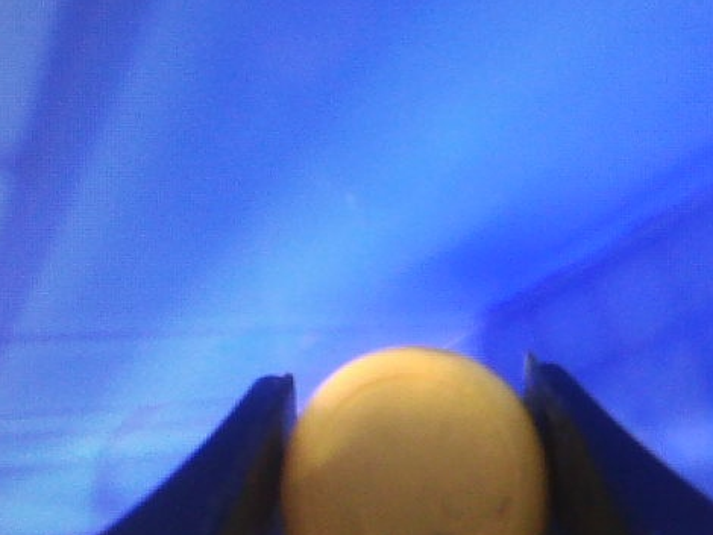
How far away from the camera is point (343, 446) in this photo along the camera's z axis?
104 mm

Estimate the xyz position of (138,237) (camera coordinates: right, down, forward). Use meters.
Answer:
(-0.039, -0.006, 0.138)

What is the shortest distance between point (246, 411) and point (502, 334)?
0.407 ft

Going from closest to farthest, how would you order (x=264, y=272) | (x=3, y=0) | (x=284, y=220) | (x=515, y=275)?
(x=3, y=0)
(x=284, y=220)
(x=264, y=272)
(x=515, y=275)

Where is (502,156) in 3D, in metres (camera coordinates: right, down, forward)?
(0.027, -0.020, 0.133)

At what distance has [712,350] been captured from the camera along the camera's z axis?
158 millimetres

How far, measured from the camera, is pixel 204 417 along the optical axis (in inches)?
10.35

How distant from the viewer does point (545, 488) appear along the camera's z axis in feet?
0.32

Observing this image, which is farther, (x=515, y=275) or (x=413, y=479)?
(x=515, y=275)

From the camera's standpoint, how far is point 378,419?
4.17 inches

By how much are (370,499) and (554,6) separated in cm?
7.1

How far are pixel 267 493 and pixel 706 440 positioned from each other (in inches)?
4.25

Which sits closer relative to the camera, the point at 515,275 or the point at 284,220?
the point at 284,220

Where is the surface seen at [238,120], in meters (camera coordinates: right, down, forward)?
(-0.017, -0.022, 0.110)

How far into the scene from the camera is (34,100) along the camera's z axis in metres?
0.10

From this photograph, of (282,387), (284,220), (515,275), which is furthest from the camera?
(515,275)

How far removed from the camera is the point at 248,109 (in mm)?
108

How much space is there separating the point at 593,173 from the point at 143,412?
0.16 m

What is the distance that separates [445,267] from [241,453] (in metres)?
0.10

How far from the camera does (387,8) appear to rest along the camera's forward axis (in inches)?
3.67

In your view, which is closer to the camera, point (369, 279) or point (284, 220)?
point (284, 220)

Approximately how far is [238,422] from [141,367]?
0.11 metres

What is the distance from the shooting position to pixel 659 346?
16.9 centimetres
